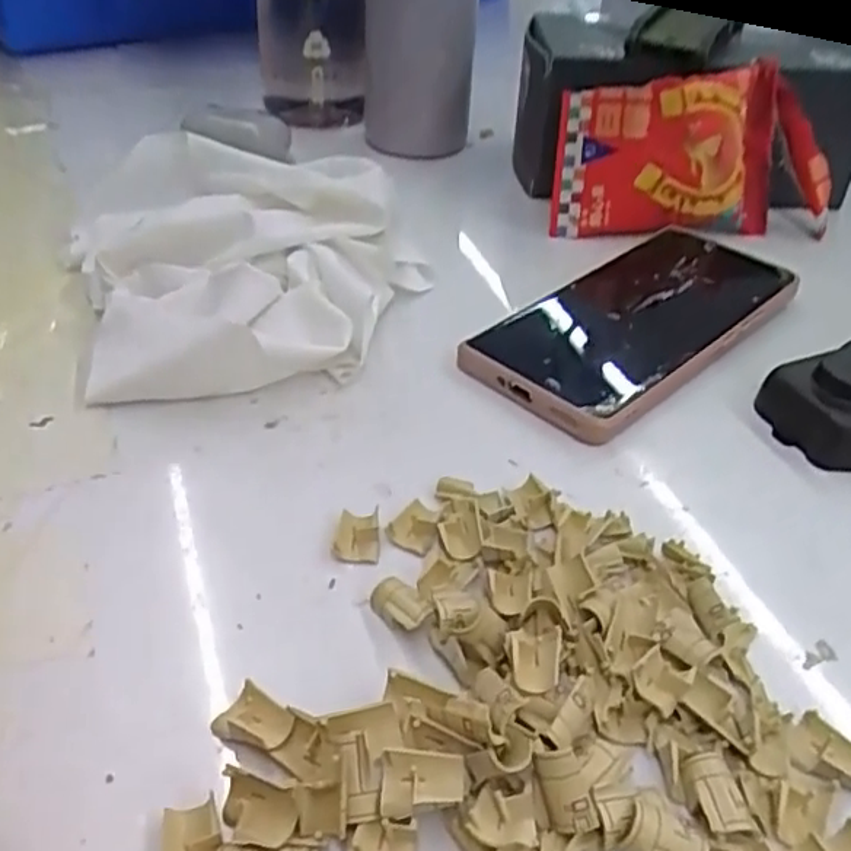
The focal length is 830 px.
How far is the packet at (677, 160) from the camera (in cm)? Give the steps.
Endpoints: (556, 148), (772, 148)
Physical size ≈ 11.3 cm
Size in pixels = 772 − 556 = 216 px
Distance from the camera = focal length × physical size / size in pixels = 830 × 11.3 / 216 = 43.4 cm
